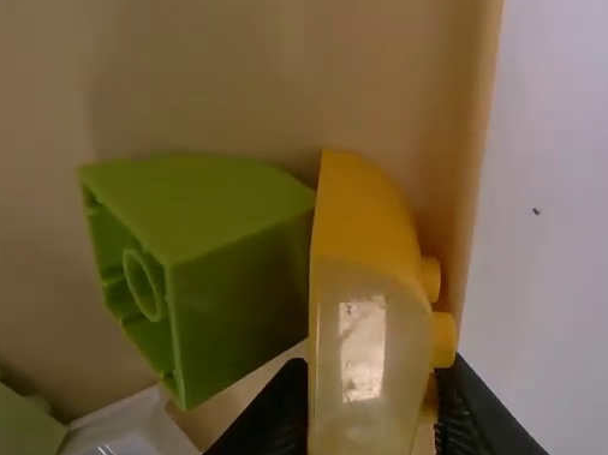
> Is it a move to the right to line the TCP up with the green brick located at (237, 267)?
no
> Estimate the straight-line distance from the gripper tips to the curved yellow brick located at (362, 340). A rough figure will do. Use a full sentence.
Measured at the fingertips, my distance to the curved yellow brick located at (362, 340) is 3 cm.
